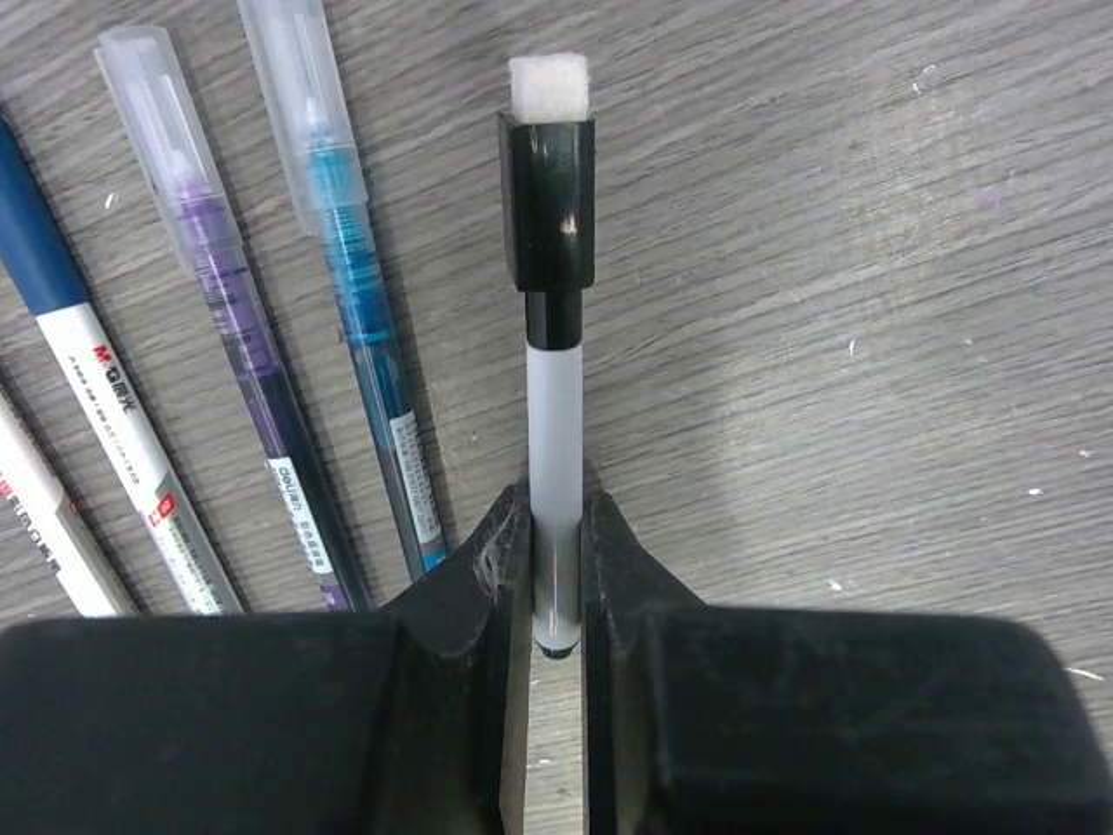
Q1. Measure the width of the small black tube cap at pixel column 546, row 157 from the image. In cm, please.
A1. 1.2 centimeters

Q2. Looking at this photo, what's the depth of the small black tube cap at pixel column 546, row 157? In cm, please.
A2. 8.8 centimeters

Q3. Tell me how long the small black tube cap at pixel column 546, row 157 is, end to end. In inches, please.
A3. 0.9 inches

